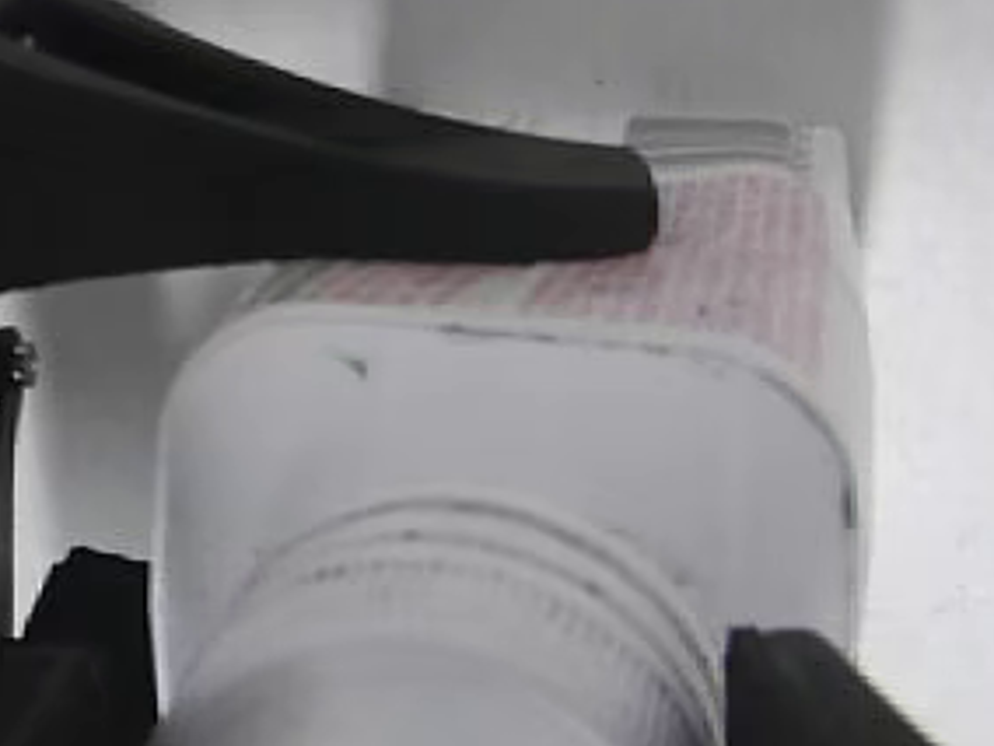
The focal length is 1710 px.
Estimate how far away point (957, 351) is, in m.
0.220
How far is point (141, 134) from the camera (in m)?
0.152
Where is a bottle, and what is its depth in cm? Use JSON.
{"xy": [481, 509], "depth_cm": 12.3}
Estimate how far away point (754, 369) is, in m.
0.131
